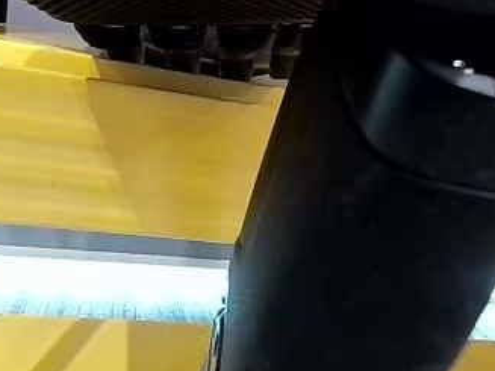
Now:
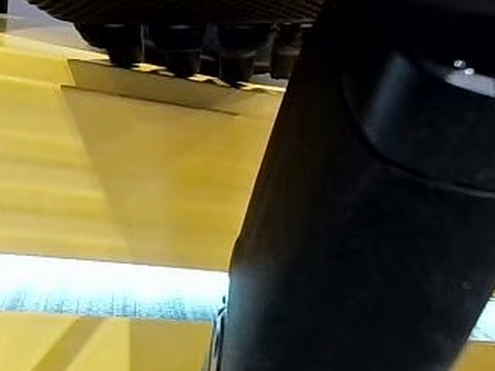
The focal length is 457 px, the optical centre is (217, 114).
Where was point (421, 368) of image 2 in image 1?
on the gripper
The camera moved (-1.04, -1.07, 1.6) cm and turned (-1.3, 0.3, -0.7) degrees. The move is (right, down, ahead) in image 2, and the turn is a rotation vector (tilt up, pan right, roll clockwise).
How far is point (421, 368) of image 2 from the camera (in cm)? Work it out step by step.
In image 1: it moves with the camera, so can't triangulate
Depth ≈ 6.4 cm
